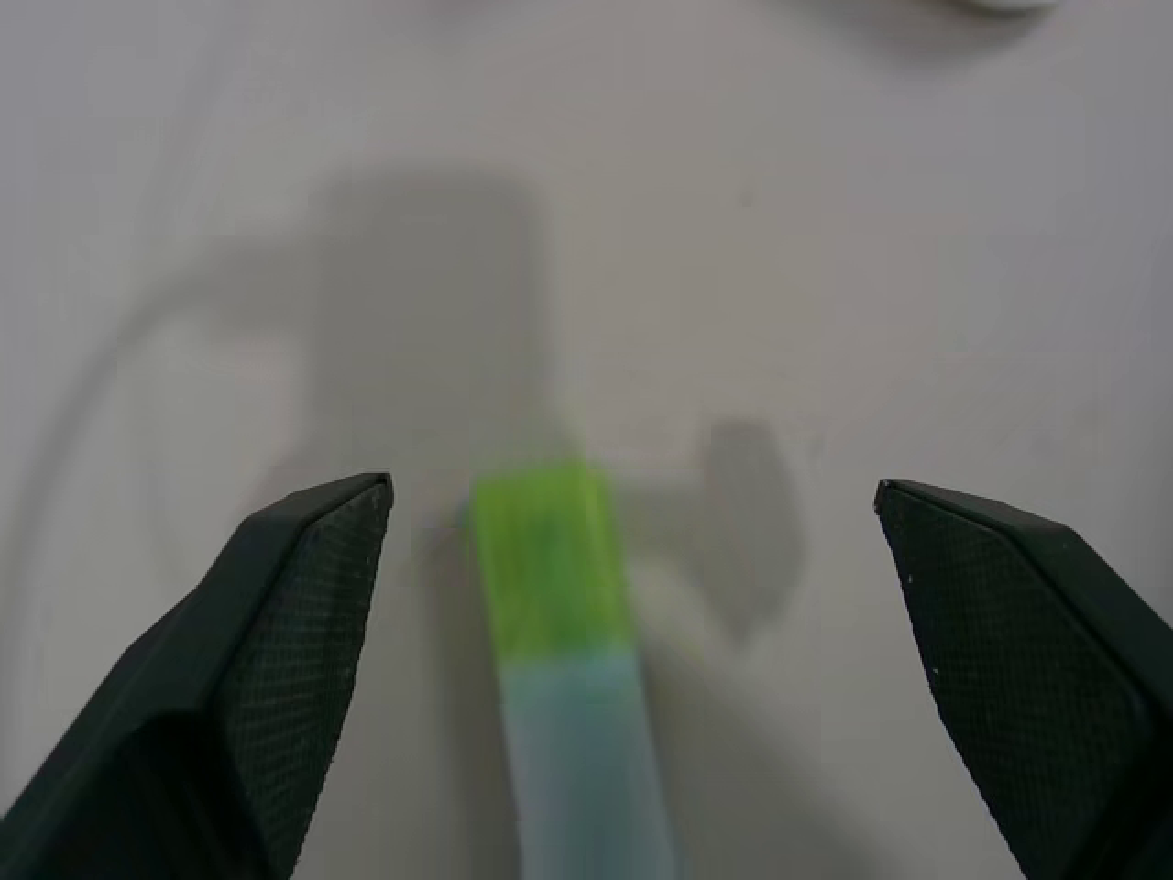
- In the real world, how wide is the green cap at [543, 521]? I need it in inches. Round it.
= 1
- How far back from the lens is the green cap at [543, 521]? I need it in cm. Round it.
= 12
